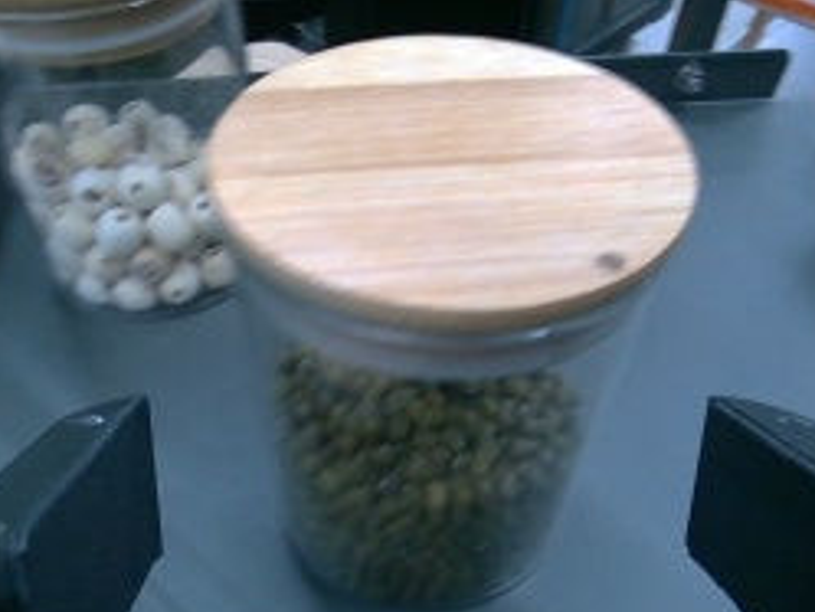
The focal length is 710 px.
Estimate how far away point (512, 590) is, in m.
0.14
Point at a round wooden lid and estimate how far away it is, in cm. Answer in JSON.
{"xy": [456, 178], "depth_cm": 9.0}
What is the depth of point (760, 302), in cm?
19.0
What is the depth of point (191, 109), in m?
0.15
